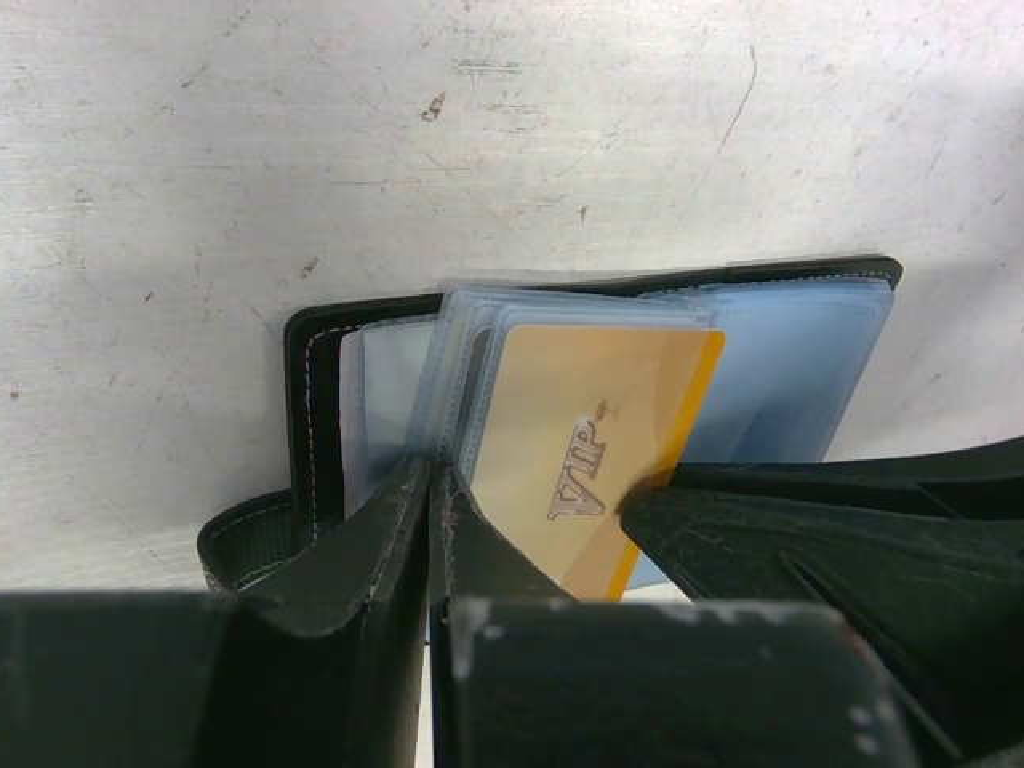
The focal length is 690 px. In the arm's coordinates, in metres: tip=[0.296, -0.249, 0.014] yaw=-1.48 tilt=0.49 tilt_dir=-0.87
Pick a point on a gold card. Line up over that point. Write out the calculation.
Gold card: at (581, 421)
Where the gripper would land: (418, 451)
Gap right in the picture ~ 0.035 m
Gap up in the picture ~ 0.006 m
Picture right, in the arm's axes = (cos(yaw), sin(yaw)) = (cos(-1.48), sin(-1.48)) = (0.091, -0.996)
Picture up, in the arm's axes = (-sin(yaw), cos(yaw)) = (0.996, 0.091)
Move = gap right * picture right + gap up * picture up = 0.035 * (0.091, -0.996) + 0.006 * (0.996, 0.091) = (0.009, -0.034) m
Goal = tip + move = (0.296, -0.249) + (0.009, -0.034) = (0.305, -0.283) m
Distance to move = sqrt(0.009**2 + (-0.034)**2) = 0.035 m
Already lined up (within 0.02 m)? 0.035 >= 0.02, so no
